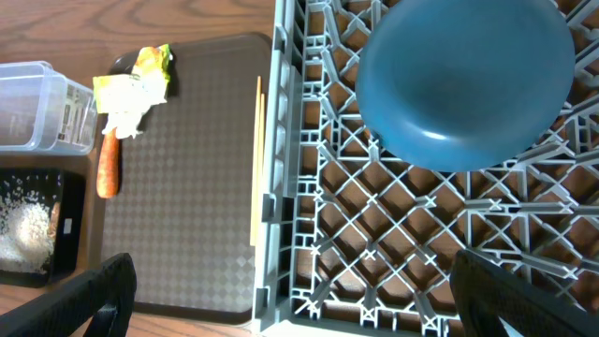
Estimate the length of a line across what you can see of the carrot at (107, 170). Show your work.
Physical size ≈ 10.5 cm
Opposite edges: (107, 198), (109, 132)
Apparent size = √((109 - 107)² + (198 - 132)²) = 66 px
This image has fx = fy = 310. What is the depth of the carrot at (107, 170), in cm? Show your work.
Distance = focal length × physical size / apparent size = 310 × 10.5 / 66 = 49.3 cm
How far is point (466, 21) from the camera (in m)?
0.270
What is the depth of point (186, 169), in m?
0.457
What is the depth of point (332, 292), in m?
0.367
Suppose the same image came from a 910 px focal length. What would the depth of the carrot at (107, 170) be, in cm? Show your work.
Distance = focal length × physical size / apparent size = 910 × 10.5 / 66 = 144.8 cm
